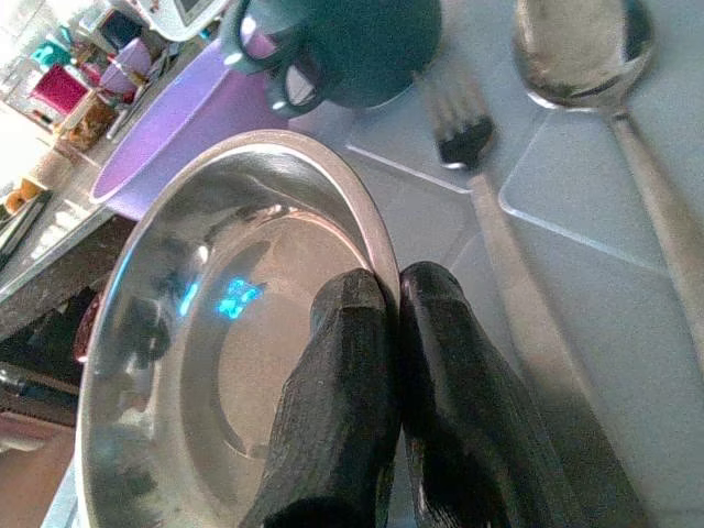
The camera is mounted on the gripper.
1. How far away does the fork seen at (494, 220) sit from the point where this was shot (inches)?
Depth: 5.2 in.
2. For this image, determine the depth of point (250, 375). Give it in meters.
Point (250, 375) sits about 0.161 m away.
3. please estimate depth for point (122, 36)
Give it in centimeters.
About 106.6 cm.
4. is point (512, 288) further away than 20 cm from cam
no
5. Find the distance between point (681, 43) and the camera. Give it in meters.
That's 0.124 m.
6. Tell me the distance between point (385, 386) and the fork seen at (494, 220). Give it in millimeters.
That's roughly 85 mm.
